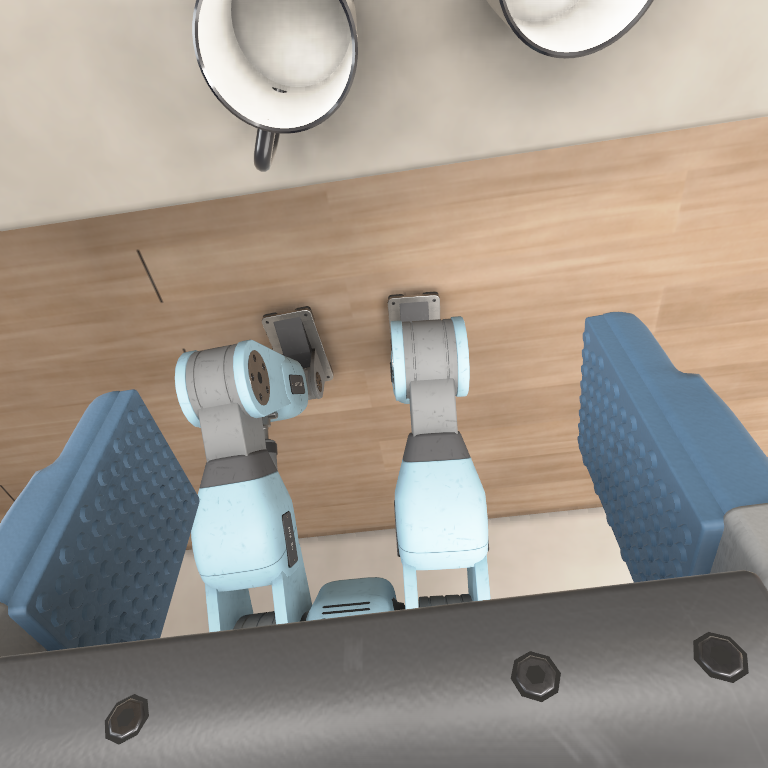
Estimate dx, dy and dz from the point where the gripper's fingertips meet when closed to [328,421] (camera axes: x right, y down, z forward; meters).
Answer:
(-0.156, 0.100, 1.516)

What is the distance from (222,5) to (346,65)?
8.0 cm

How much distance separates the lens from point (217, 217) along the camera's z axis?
1.240 m

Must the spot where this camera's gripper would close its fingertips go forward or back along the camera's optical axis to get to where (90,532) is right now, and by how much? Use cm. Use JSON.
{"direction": "back", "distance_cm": 3.0}

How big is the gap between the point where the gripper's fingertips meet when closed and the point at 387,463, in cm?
165.6

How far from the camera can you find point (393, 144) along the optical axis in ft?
1.415

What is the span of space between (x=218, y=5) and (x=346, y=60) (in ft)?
0.264

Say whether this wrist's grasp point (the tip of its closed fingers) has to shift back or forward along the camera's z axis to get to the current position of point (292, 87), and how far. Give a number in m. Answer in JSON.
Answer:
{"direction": "forward", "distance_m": 0.266}

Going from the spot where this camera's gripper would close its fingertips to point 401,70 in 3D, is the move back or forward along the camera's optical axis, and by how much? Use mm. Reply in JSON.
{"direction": "forward", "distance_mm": 268}

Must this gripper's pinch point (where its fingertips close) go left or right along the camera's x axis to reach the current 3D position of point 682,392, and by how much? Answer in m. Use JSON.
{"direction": "right", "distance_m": 0.052}

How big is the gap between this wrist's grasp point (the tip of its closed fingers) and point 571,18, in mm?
350

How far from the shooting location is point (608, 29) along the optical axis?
31.7 centimetres

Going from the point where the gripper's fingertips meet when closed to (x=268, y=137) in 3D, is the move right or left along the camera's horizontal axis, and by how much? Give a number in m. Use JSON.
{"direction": "left", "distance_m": 0.067}

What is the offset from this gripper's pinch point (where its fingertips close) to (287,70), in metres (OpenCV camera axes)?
(-0.063, -0.223, 0.261)

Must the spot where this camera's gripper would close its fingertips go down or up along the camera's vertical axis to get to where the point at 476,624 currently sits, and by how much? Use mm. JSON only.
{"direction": "down", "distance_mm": 18}

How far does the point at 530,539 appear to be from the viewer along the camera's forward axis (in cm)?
188.3

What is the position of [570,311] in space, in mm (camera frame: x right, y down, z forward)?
(463, -180, 1420)

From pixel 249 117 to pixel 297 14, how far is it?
0.095 m

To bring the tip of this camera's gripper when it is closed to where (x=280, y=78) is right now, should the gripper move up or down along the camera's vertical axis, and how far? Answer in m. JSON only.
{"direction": "up", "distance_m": 0.219}

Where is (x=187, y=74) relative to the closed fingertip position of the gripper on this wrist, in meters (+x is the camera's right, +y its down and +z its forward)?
(-0.133, -0.223, 0.266)
